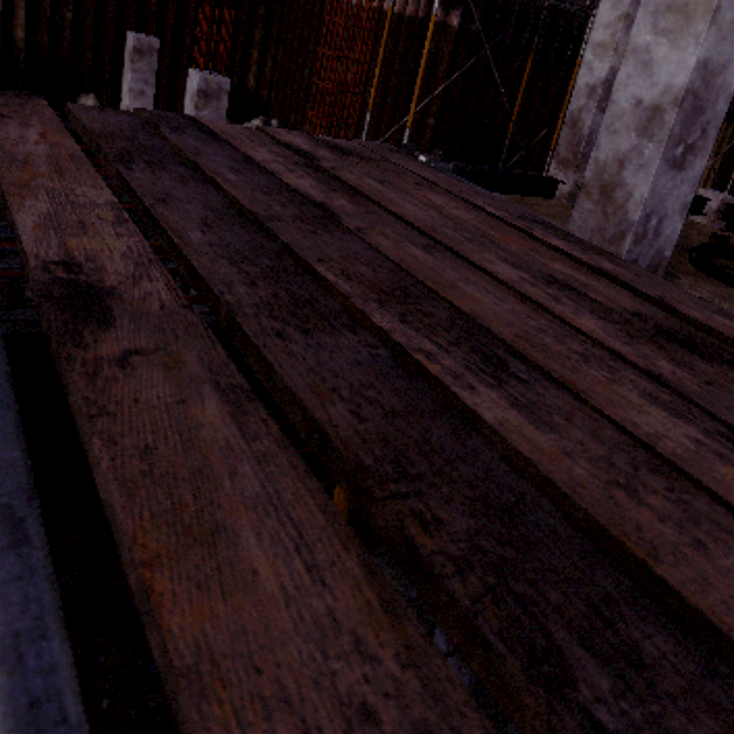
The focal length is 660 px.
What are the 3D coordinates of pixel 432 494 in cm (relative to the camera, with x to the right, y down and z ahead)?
(6, 12, 64)

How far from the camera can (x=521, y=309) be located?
113 centimetres

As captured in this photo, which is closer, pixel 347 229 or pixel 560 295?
pixel 560 295

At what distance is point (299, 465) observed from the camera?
669 mm

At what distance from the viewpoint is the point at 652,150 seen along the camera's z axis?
439cm

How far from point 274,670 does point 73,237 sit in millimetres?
796

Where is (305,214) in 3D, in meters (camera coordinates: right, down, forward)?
(-0.12, -0.32, 1.38)

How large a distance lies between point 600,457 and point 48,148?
129 cm

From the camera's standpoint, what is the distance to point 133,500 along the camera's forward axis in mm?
589

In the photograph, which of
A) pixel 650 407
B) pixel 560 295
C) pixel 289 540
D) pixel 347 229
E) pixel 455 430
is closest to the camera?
pixel 289 540

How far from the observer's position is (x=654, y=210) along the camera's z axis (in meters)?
4.61

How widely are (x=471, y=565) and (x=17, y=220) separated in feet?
2.89

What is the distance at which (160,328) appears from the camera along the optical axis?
853 millimetres

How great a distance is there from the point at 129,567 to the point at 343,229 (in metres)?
0.91

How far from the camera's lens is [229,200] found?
1419 mm

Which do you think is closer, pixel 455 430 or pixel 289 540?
pixel 289 540

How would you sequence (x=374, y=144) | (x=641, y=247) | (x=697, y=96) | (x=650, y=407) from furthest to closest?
1. (x=641, y=247)
2. (x=697, y=96)
3. (x=374, y=144)
4. (x=650, y=407)

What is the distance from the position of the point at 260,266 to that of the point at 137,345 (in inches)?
12.3

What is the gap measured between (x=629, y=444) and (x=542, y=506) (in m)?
0.21

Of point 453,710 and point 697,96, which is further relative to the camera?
point 697,96

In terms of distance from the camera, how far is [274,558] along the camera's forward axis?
22.1 inches

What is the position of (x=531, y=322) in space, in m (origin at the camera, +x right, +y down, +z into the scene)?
(0.28, -0.08, 1.09)

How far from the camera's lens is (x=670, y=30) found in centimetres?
415
